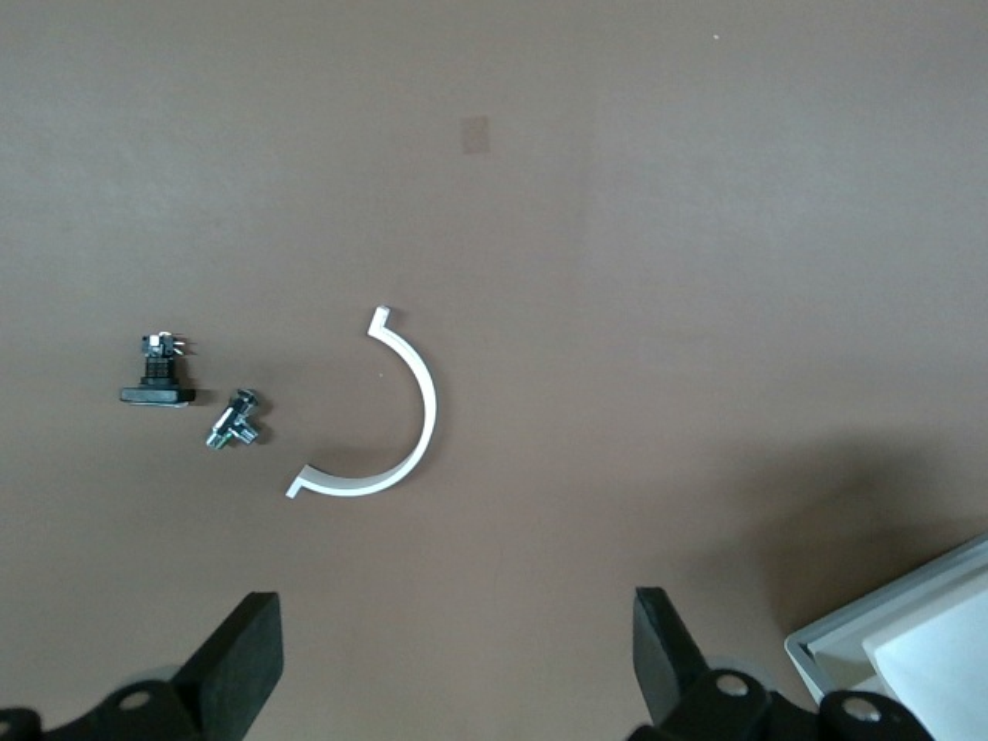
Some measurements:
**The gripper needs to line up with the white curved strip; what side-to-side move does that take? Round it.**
16 centimeters left

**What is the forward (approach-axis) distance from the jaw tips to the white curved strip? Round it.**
39 centimeters

